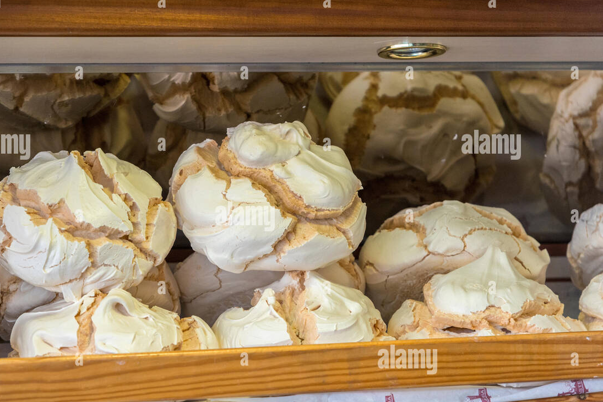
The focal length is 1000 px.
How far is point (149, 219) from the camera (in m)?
0.643
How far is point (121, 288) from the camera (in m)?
0.635
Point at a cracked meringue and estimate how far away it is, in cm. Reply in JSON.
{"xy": [107, 327], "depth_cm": 60.7}
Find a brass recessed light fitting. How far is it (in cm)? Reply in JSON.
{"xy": [411, 50], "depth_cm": 64.6}
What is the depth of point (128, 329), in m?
0.610
